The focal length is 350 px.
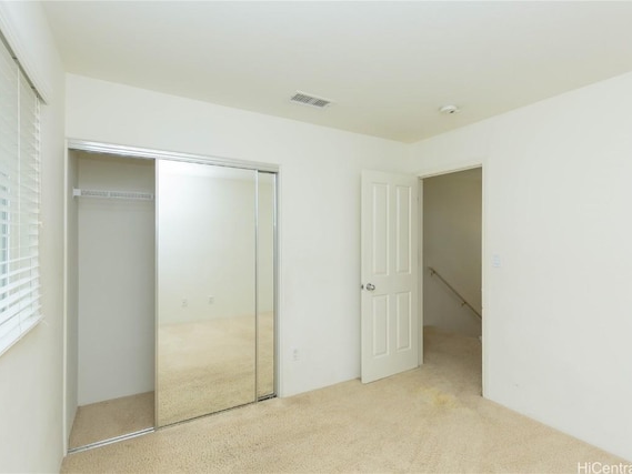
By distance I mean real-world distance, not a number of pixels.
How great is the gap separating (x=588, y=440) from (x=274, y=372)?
7.70 ft

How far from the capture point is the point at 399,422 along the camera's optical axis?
8.62ft

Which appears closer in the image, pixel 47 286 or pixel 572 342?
pixel 47 286

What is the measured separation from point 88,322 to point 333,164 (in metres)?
2.56

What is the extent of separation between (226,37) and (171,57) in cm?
42

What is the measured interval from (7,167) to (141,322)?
214 centimetres

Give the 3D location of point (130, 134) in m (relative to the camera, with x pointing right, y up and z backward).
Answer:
(-1.30, 0.72, -2.41)

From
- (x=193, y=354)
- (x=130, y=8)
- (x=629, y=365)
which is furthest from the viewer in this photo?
(x=193, y=354)

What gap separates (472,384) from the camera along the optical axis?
330 cm

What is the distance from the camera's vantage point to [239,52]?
1996 millimetres

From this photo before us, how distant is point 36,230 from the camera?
5.19 feet

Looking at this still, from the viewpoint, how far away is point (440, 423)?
2.62 m

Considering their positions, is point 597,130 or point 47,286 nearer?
point 47,286

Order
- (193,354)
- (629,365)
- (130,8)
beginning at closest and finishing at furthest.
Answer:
(130,8) → (629,365) → (193,354)

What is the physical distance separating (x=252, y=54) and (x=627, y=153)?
7.96 ft

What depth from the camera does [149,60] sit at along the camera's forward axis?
208cm

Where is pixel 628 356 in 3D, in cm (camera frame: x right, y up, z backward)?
(199, -77, -222)

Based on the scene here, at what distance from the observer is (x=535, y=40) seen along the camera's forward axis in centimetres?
187

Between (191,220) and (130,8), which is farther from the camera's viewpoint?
(191,220)

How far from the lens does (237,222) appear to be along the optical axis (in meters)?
2.95

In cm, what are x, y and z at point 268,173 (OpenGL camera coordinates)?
(-42, 56, -304)

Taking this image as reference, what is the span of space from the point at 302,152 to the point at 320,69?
103 centimetres

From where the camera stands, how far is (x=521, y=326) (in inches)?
110
